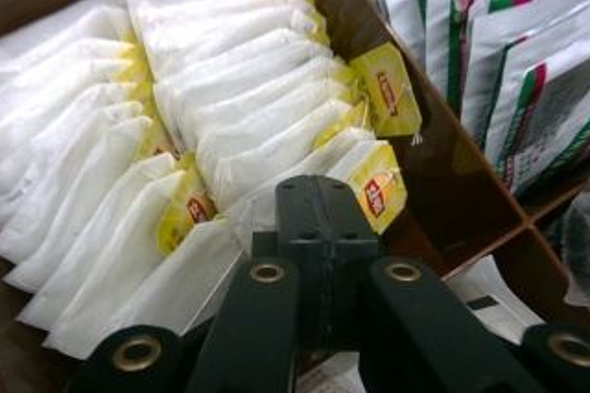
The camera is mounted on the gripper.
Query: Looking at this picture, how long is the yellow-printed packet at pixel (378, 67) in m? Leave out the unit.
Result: 0.028
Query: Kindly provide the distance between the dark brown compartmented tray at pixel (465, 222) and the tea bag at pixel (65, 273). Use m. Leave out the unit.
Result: 0.115
